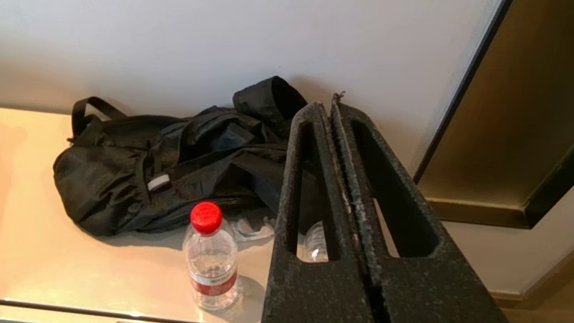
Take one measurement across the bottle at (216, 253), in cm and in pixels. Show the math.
Real size ≈ 6.1 cm
Edges: (186, 261), (236, 249)
Apparent size = √((236 − 186)² + (261 − 249)²) = 51 px
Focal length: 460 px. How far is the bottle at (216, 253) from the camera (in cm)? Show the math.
Depth = focal length × real size ÷ apparent size = 460 × 6.1 ÷ 51 = 55.0 cm
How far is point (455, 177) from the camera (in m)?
1.04
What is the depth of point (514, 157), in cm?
97.0
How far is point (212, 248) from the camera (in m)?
0.54
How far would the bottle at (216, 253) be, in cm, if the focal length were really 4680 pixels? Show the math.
Depth = focal length × real size ÷ apparent size = 4680 × 6.1 ÷ 51 = 559.8 cm
